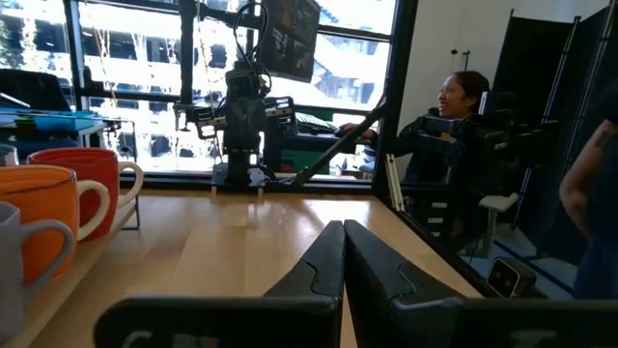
1. Identify whichever of pixel [567, 262] and pixel [449, 42] lies farther from the camera.
pixel [449, 42]
2. depth from camera for pixel [382, 97]
77.4cm
3. Out of pixel [337, 183] and pixel [131, 275], which one is the farther away?
pixel [337, 183]
